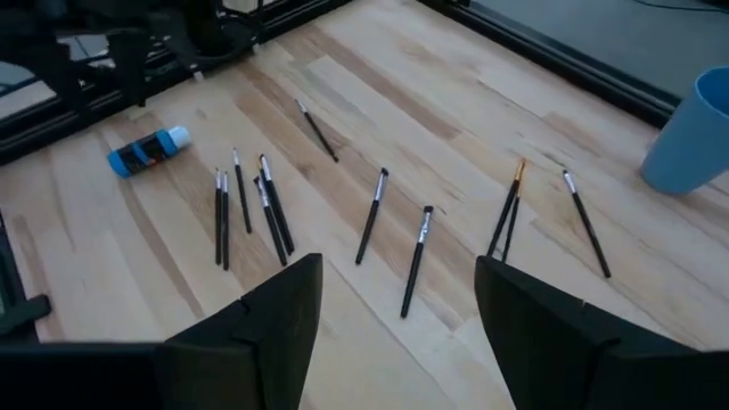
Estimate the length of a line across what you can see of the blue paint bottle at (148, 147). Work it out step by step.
Real size: about 3.5 cm
Endpoints: (143, 137), (155, 162)
Size in pixels = sqrt((155 - 143)^2 + (162 - 137)^2) = 28 px
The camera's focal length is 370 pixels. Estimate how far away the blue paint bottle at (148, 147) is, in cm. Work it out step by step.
Depth = focal length * real size / size in pixels = 370 * 3.5 / 28 = 46.2 cm
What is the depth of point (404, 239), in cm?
41.4
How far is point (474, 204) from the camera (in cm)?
43.6
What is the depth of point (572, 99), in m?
0.527
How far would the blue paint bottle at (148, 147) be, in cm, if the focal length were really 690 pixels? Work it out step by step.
Depth = focal length * real size / size in pixels = 690 * 3.5 / 28 = 86.2 cm
